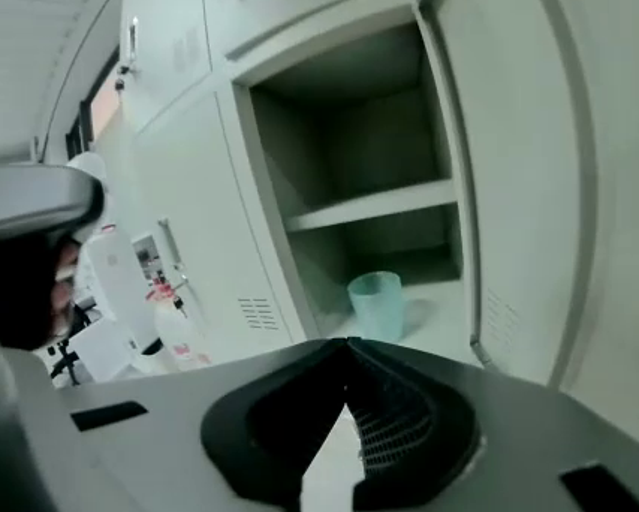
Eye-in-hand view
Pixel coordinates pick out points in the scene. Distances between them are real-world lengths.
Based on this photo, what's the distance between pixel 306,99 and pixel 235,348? ~0.567 metres
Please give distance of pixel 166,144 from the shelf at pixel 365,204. ~0.357 metres
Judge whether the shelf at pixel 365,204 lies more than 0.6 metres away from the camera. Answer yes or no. no
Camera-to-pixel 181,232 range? ~0.398 metres
